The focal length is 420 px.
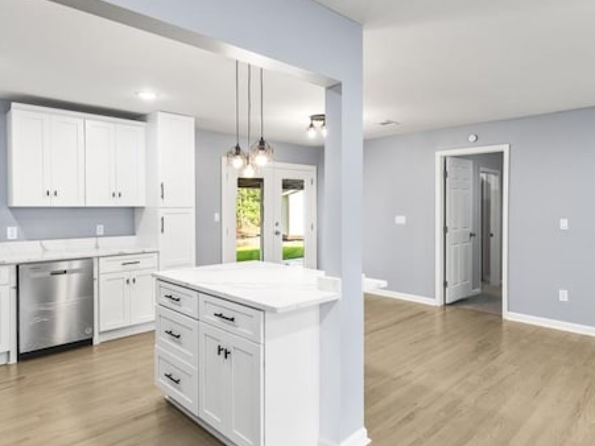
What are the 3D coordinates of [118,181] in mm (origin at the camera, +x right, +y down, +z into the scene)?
(-1970, -461, 4652)

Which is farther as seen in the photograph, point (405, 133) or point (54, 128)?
point (405, 133)

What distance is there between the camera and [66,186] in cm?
431

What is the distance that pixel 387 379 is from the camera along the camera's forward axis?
11.1 feet

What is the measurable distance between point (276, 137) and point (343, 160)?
4254 millimetres

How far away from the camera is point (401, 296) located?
242 inches

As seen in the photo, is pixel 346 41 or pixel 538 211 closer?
pixel 346 41

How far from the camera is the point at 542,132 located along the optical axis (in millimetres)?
4703

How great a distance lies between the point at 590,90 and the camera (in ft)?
12.2

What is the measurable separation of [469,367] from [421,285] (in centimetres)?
235

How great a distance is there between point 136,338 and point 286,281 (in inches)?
102

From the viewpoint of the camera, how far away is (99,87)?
370 cm

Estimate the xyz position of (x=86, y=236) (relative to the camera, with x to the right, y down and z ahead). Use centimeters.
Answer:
(-232, 15, 467)

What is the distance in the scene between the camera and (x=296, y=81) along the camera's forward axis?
3.44 metres

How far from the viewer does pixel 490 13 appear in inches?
88.3

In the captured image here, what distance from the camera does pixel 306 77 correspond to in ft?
7.22

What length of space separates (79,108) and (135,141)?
2.08 feet

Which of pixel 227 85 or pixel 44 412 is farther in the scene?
pixel 227 85

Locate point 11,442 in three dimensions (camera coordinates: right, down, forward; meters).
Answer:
(-1.70, 1.30, 2.56)

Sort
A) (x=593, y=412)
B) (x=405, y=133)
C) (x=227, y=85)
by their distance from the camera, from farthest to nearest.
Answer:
1. (x=405, y=133)
2. (x=227, y=85)
3. (x=593, y=412)

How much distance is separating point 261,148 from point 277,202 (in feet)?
12.3

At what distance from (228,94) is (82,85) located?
48.7 inches

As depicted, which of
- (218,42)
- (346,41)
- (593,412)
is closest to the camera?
(218,42)
